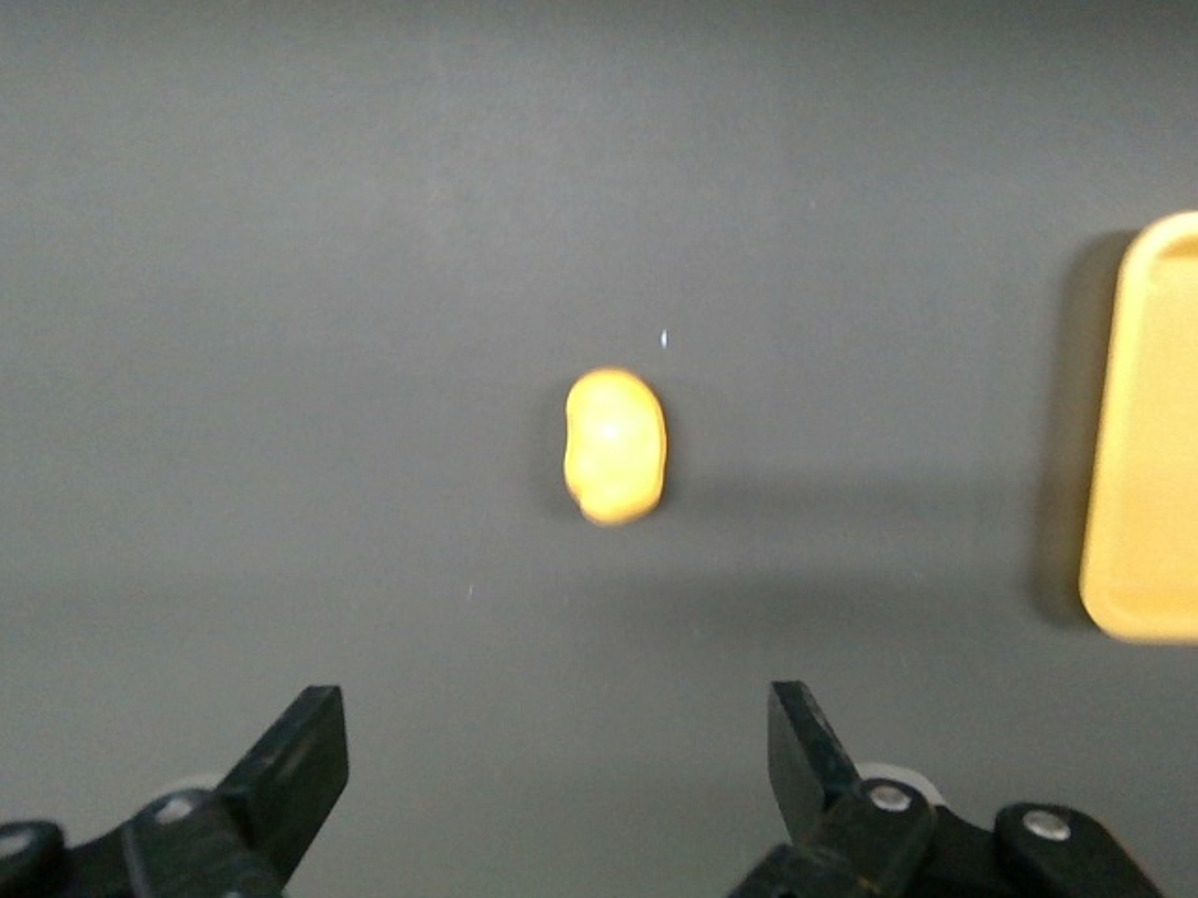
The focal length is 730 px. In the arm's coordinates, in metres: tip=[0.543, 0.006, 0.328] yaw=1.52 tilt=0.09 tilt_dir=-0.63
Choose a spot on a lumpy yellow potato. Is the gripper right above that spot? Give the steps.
Lumpy yellow potato: at (613, 466)
Going straight down, the gripper lands at: (611, 483)
Gap right in the picture ~ 0.000 m
Gap up in the picture ~ 0.010 m
Picture right, in the arm's axes = (cos(yaw), sin(yaw)) = (cos(1.52), sin(1.52)) = (0.051, 0.999)
Picture up, in the arm's axes = (-sin(yaw), cos(yaw)) = (-0.999, 0.051)
Move = gap right * picture right + gap up * picture up = 0.000 * (0.051, 0.999) + 0.010 * (-0.999, 0.051) = (-0.010, 0.001) m
Target = tip + move = (0.543, 0.006) + (-0.010, 0.001) = (0.533, 0.007) m
Length of the move = sqrt((-0.010)**2 + 0.001**2) = 0.010 m
Lined up (within 0.02 m)? 0.010 < 0.02, so yes
